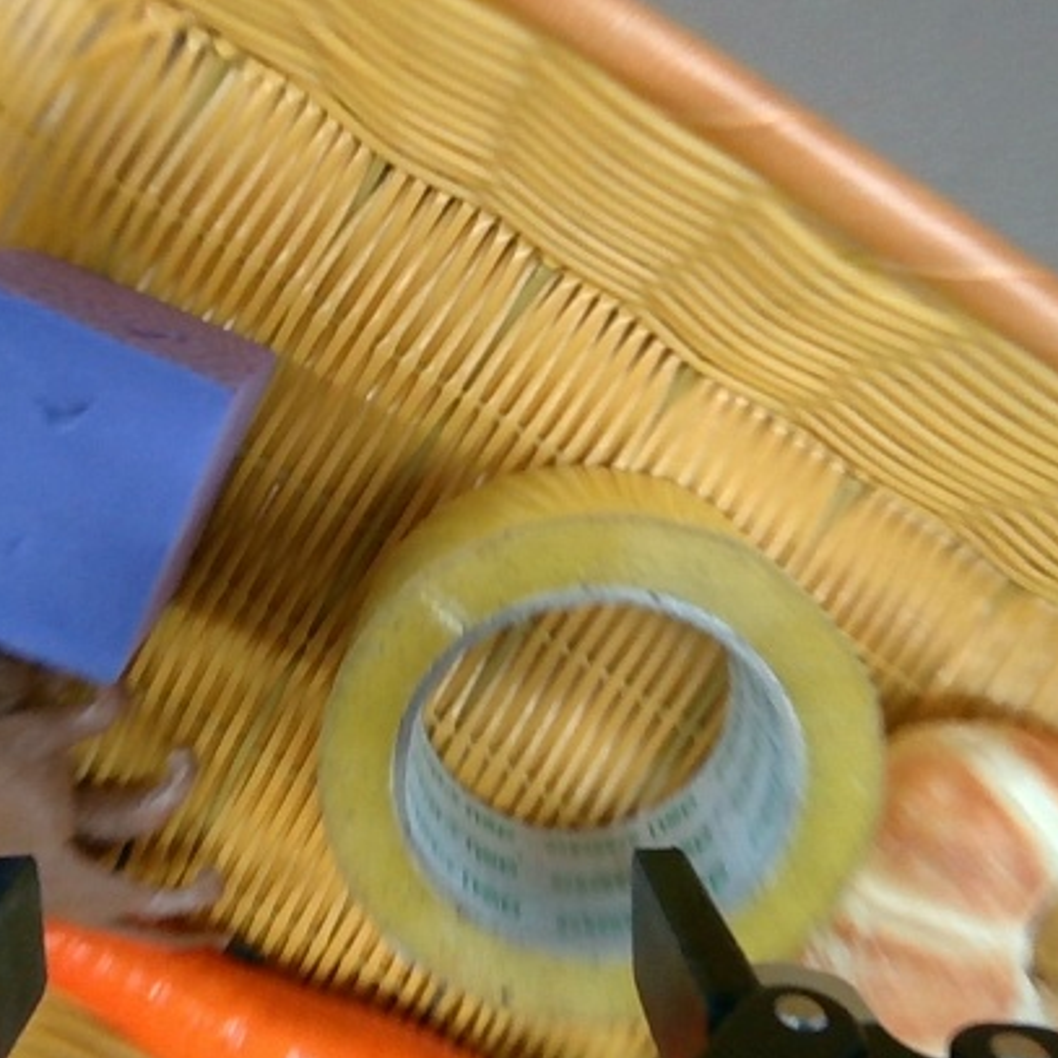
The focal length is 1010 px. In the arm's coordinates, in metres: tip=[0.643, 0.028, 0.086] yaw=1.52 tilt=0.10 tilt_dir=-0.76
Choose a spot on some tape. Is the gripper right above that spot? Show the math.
Tape: at (513, 911)
Where the gripper would land: (364, 755)
Error right in the picture ≈ 0.030 m
Error up in the picture ≈ -0.043 m
Picture right, in the arm's axes = (cos(yaw), sin(yaw)) = (cos(1.52), sin(1.52)) = (0.051, 0.999)
Picture up, in the arm's axes = (-sin(yaw), cos(yaw)) = (-0.999, 0.051)
Move = error right · picture right + error up · picture up = 0.030 · (0.051, 0.999) + (-0.043) · (-0.999, 0.051) = (0.044, 0.028) m
Target = tip + move = (0.643, 0.028) + (0.044, 0.028) = (0.687, 0.056) m
Distance to move = √(0.044² + 0.028²) = 0.052 m
Lined up (within 0.02 m)? 0.052 ≥ 0.02, so no
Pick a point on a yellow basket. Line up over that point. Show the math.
Yellow basket: at (323, 107)
Where the gripper would land: (364, 755)
Error right in the picture ≈ -0.011 m
Error up in the picture ≈ 0.132 m
Picture right, in the arm's axes = (cos(yaw), sin(yaw)) = (cos(1.52), sin(1.52)) = (0.051, 0.999)
Picture up, in the arm's axes = (-sin(yaw), cos(yaw)) = (-0.999, 0.051)
Move = error right · picture right + error up · picture up = -0.011 · (0.051, 0.999) + 0.132 · (-0.999, 0.051) = (-0.132, -0.004) m
Target = tip + move = (0.643, 0.028) + (-0.132, -0.004) = (0.511, 0.024) m
Distance to move = √((-0.132)² + (-0.004)²) = 0.132 m
Already lined up (within 0.02 m)? 0.132 ≥ 0.02, so no
